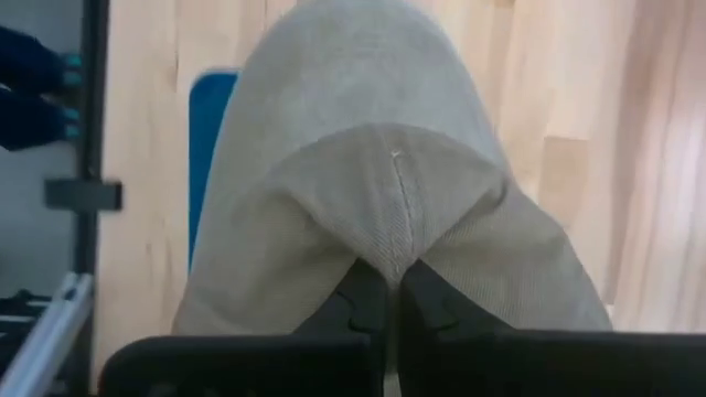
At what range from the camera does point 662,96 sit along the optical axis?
0.330m

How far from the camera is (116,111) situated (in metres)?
0.302

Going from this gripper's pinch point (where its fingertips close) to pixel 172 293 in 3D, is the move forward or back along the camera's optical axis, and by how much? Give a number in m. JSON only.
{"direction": "forward", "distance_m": 0.209}

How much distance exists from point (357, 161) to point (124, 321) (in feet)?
1.036

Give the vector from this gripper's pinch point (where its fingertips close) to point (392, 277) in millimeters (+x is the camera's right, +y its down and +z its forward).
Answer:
(-1, 0, -24)

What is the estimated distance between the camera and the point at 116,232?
1.020 ft

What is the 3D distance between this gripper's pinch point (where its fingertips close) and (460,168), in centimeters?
3.8

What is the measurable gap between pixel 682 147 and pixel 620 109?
7.2 centimetres

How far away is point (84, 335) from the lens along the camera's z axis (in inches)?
12.20

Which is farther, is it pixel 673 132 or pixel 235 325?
pixel 673 132

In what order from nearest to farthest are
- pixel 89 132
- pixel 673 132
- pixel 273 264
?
pixel 273 264 < pixel 89 132 < pixel 673 132

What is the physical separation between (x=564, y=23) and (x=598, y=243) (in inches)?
8.09

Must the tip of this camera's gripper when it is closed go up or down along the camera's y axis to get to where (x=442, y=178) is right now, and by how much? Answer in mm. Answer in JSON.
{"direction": "up", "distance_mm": 25}

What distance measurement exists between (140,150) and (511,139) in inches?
12.91

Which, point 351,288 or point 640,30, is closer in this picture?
point 351,288

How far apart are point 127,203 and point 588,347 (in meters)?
0.351

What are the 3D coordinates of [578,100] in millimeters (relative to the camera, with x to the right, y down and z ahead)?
(209, -92, 326)

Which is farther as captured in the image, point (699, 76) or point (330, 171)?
point (699, 76)

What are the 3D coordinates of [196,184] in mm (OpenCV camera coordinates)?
(-113, -12, 262)

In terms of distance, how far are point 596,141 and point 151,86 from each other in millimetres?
401

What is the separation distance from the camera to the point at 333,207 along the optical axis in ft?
0.335

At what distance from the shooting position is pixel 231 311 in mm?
111

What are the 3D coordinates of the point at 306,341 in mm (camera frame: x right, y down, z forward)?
(-4, 14, 35)

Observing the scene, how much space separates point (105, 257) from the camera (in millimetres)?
313

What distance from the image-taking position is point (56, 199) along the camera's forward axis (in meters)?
0.299

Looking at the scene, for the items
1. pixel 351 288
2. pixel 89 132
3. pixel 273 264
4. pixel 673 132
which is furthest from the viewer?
pixel 673 132

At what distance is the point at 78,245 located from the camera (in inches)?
12.25
